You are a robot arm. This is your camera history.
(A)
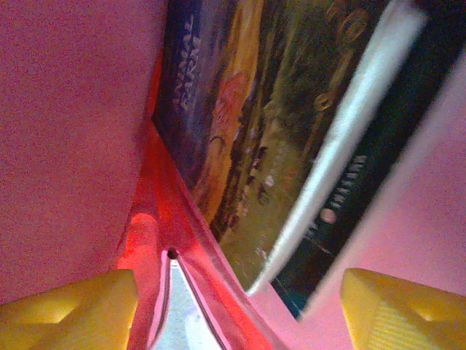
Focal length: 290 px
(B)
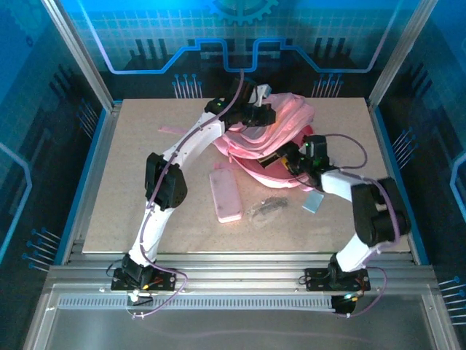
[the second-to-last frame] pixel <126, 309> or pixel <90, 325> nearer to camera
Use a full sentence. Between pixel <90, 325> and pixel <126, 309>, the nearer to the camera turns out to be pixel <90, 325>.
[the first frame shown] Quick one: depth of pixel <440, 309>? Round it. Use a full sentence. From where the picture was taken, pixel <440, 309> is about 3 inches away.
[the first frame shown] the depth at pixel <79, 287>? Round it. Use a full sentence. Pixel <79, 287> sits 3 inches from the camera.
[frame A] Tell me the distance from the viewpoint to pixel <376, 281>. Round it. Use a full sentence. Pixel <376, 281> lies at roughly 3 inches from the camera.
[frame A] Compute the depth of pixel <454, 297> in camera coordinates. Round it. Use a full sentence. By my estimate, pixel <454, 297> is 3 inches from the camera.
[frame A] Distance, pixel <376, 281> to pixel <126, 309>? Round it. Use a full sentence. The real-world distance between pixel <376, 281> and pixel <126, 309> is approximately 3 inches.
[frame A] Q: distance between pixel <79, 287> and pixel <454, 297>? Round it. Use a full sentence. Taking depth into account, pixel <79, 287> and pixel <454, 297> are 4 inches apart.
